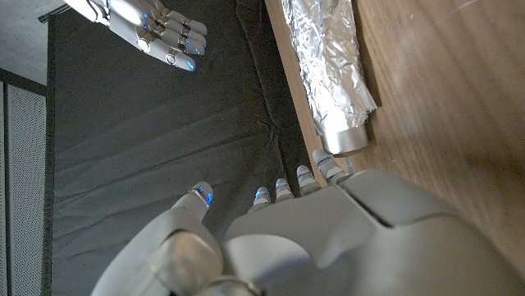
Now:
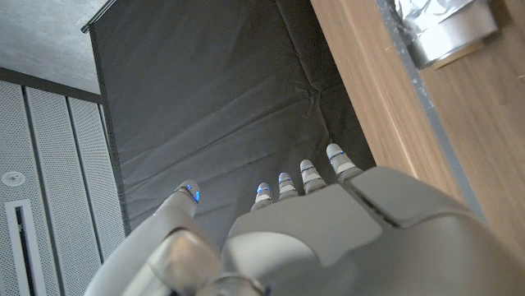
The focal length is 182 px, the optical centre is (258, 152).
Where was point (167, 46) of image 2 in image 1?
[134, 57]
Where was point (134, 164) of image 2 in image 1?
[72, 175]
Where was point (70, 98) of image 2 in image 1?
[10, 86]
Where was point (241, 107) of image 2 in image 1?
[202, 130]
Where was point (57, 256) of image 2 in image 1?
out of view
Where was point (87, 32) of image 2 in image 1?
[45, 22]
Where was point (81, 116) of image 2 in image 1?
[20, 109]
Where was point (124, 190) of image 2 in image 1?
[53, 203]
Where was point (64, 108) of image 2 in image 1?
[0, 97]
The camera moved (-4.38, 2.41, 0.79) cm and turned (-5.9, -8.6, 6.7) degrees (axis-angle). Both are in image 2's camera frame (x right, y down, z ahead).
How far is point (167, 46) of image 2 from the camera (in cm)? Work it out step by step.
Same point in image 1: (134, 57)
Lens distortion: small, but non-square pixels can throw off triangulation
Depth ≈ 66.0 cm
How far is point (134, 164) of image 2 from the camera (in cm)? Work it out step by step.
Same point in image 1: (72, 175)
Lens distortion: small
Without the rotation = (72, 175) rotated by (5.9, 8.6, -6.7) degrees = (125, 172)
Shift in x = 125 - 134 = -9 px, too small to triangulate
Depth ≈ 67.3 cm
